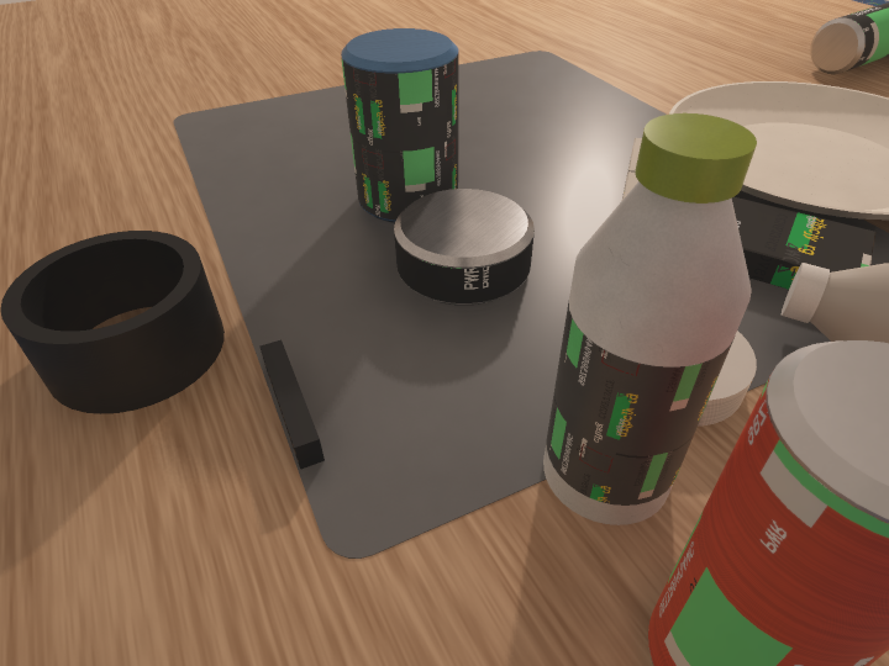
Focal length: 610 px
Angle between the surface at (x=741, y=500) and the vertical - 0°
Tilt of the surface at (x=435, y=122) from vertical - 0°
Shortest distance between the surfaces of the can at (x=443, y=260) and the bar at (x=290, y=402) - 9cm
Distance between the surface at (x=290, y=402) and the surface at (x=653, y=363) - 17cm
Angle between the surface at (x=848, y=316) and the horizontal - 74°
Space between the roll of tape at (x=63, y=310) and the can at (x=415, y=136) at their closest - 13cm
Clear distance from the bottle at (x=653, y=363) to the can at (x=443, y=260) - 10cm
